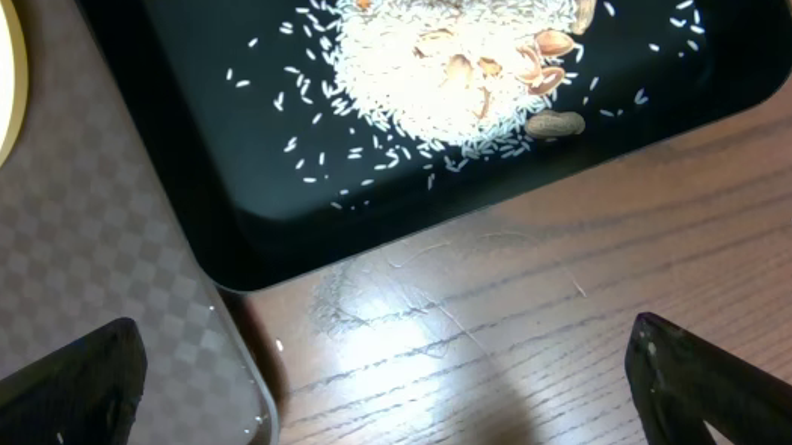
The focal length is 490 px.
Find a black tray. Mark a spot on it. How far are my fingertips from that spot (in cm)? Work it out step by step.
Where the fingertips would meet: pixel (374, 360), depth ≈ 9.5 cm
Black tray: pixel (184, 47), depth ≈ 25.6 cm
Forward = object depth - fingertip depth = 25.6 - 9.5 = 16.1 cm
Right of the fingertips ≈ -10.0 cm
Down from the fingertips ≈ -10.5 cm
Total distance = sqrt(forward^2 + right^2 + down^2) = sqrt(16.1^2 + (-10.0)^2 + (-10.5)^2) = 21.7 cm
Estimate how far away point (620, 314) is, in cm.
25.9
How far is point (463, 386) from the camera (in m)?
0.274
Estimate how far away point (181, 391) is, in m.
0.290
